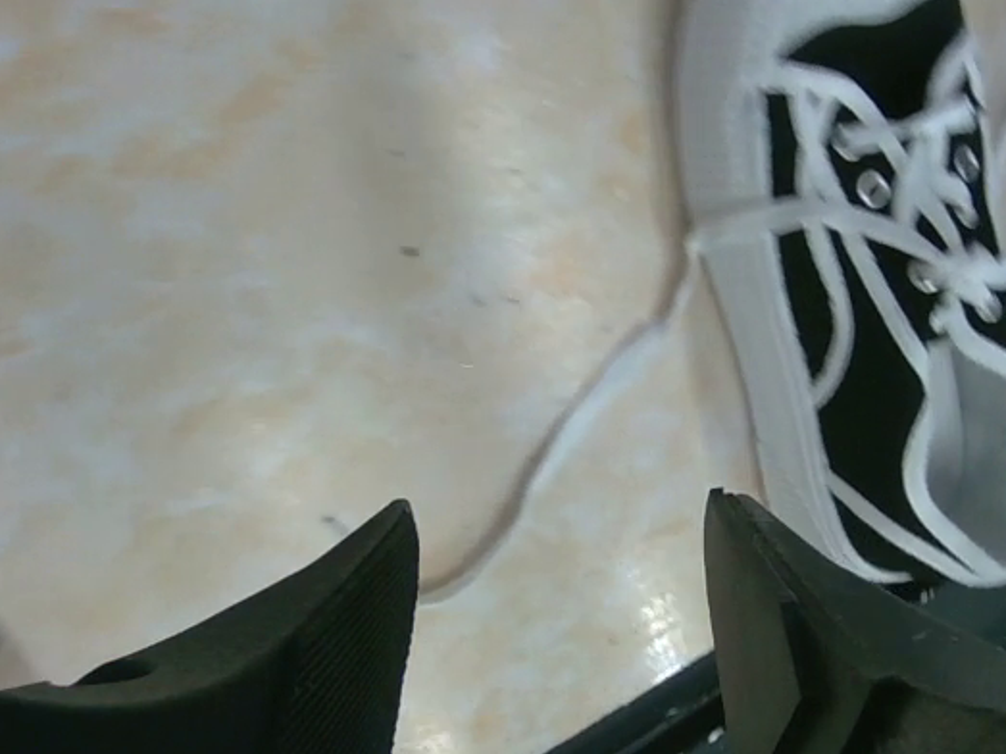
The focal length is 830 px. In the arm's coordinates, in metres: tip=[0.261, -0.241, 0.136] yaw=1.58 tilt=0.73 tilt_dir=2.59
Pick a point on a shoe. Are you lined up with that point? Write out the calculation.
Shoe: at (831, 133)
Where the gripper would land if it went straight down: (402, 378)
Gap right in the image ~ 0.118 m
Gap up in the image ~ 0.071 m
Image right, in the arm's axes = (cos(yaw), sin(yaw)) = (cos(1.58), sin(1.58)) = (-0.009, 1.000)
Image up, in the arm's axes = (-sin(yaw), cos(yaw)) = (-1.000, -0.009)
Move = gap right * image right + gap up * image up = 0.118 * (-0.009, 1.000) + 0.071 * (-1.000, -0.009) = (-0.072, 0.117) m
Goal = tip + move = (0.261, -0.241) + (-0.072, 0.117) = (0.189, -0.124) m
Length of the move = sqrt((-0.072)**2 + 0.117**2) = 0.137 m
Lined up (within 0.02 m)? 0.137 >= 0.02, so no
